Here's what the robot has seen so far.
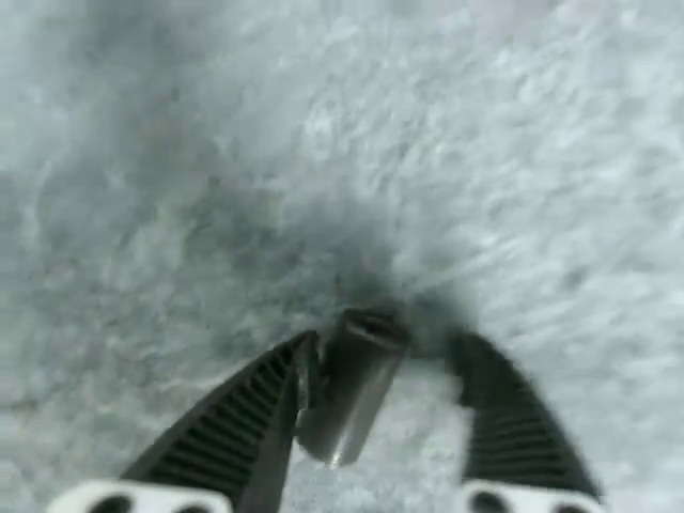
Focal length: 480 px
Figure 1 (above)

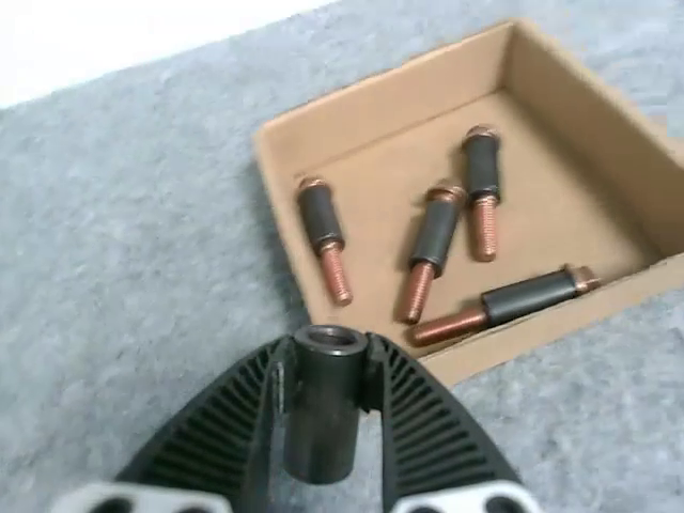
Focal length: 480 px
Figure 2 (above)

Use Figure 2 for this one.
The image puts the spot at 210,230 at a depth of twenty-seven centimetres.
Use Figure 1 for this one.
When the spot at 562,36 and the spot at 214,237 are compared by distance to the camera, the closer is the spot at 562,36.
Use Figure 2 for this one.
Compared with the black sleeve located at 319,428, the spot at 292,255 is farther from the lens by eight centimetres.
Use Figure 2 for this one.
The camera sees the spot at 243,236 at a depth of twenty-seven centimetres.
